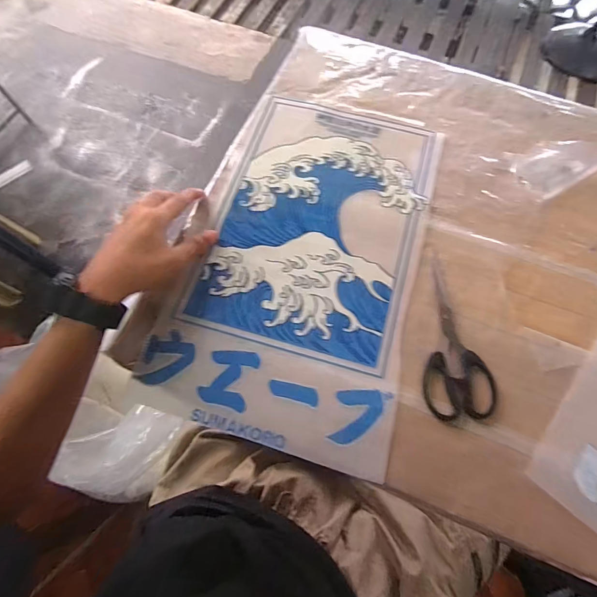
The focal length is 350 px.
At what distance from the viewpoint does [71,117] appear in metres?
1.569

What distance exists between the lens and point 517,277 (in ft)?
1.234

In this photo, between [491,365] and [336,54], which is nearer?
[491,365]

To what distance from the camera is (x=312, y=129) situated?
0.456 meters

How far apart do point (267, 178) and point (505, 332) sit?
32.6 cm

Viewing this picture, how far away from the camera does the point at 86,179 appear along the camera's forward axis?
4.611 ft

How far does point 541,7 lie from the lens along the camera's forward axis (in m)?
1.719

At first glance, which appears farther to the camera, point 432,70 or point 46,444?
point 432,70

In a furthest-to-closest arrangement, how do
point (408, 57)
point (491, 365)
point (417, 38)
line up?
1. point (417, 38)
2. point (408, 57)
3. point (491, 365)

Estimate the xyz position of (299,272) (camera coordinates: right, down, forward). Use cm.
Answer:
(0.4, -2.9, 39.3)

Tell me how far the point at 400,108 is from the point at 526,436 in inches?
16.59

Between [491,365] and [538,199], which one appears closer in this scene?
[491,365]

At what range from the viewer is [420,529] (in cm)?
50.6

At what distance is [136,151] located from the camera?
148.6 centimetres

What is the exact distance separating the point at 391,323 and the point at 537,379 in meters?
0.154

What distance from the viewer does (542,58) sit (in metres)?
1.626

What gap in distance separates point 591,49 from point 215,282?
225.1 centimetres

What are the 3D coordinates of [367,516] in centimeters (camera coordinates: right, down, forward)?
(10.9, 33.2, 54.1)

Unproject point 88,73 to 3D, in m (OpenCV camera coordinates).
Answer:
(-0.922, -1.002, 1.583)

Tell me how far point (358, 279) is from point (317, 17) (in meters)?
2.020

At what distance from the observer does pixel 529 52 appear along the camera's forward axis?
1642mm

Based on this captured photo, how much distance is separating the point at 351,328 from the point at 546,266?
9.28 inches

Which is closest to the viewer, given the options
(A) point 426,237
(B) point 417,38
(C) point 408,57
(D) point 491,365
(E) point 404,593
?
(D) point 491,365
